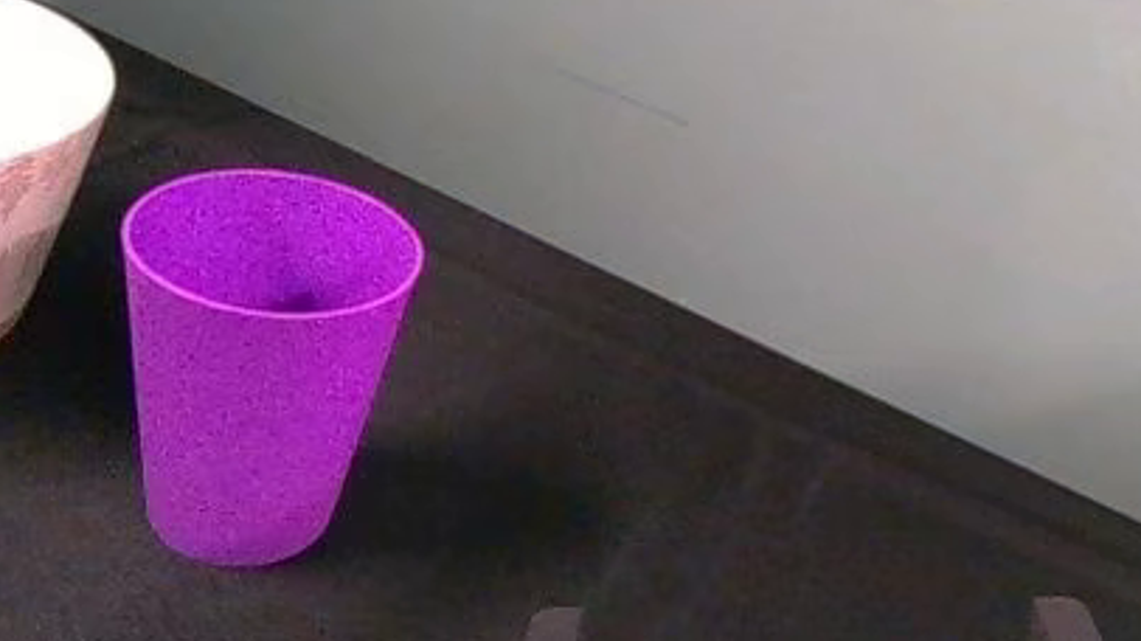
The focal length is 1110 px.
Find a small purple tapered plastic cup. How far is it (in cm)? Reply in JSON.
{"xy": [268, 274], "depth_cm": 28.9}
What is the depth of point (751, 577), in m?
0.34
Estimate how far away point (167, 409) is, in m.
0.25
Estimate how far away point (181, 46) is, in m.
0.87
